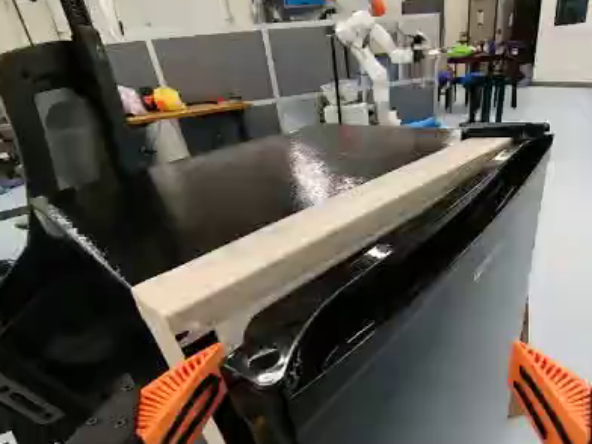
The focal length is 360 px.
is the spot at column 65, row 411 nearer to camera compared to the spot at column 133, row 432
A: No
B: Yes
A: No
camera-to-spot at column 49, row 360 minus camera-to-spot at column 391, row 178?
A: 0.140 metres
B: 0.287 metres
B: 0.287 metres
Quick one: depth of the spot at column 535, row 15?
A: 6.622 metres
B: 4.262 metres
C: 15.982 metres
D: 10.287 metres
A: 6.622 metres
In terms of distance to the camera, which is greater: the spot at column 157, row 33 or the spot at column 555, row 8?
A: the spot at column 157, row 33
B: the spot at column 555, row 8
B: the spot at column 555, row 8
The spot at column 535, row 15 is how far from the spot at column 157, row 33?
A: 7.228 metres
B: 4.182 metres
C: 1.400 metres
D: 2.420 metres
A: 7.228 metres
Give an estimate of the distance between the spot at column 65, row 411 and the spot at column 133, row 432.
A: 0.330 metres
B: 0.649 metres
B: 0.649 metres
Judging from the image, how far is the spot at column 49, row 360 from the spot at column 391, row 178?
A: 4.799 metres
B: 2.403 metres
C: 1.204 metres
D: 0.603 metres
D: 0.603 metres
